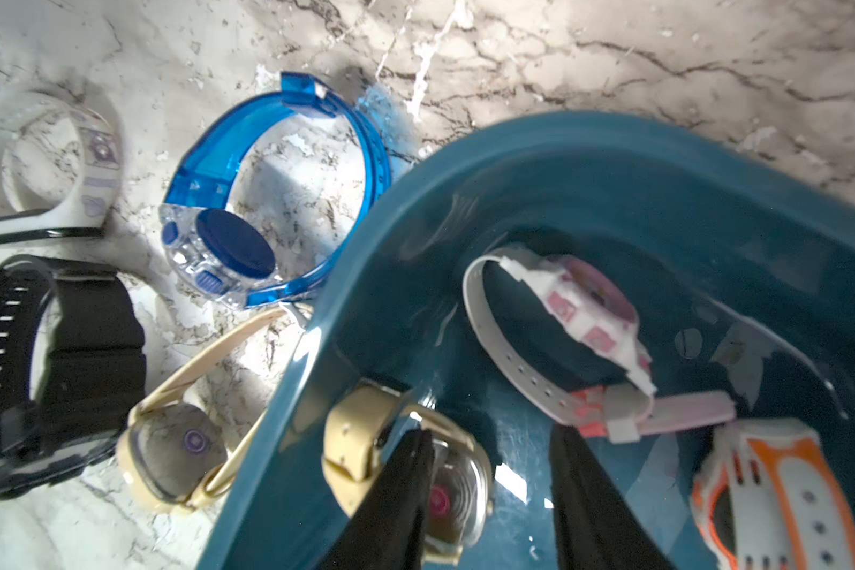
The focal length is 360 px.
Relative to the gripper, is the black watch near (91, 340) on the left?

Yes.

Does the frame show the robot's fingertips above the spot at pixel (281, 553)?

Yes.

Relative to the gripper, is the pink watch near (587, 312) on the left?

No.

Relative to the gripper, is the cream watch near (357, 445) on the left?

Yes.

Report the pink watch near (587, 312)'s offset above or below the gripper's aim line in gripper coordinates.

Up by 3.1 cm.

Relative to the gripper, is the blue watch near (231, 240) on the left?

Yes.

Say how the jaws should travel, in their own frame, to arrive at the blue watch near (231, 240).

Left by 8.9 cm, up by 3.3 cm, forward by 5.1 cm.

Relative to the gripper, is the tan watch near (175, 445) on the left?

Yes.

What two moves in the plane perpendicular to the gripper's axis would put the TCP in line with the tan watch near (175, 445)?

Left by 11.4 cm, down by 3.4 cm.

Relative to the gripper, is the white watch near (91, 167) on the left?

Yes.

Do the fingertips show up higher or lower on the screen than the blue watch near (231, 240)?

Lower.

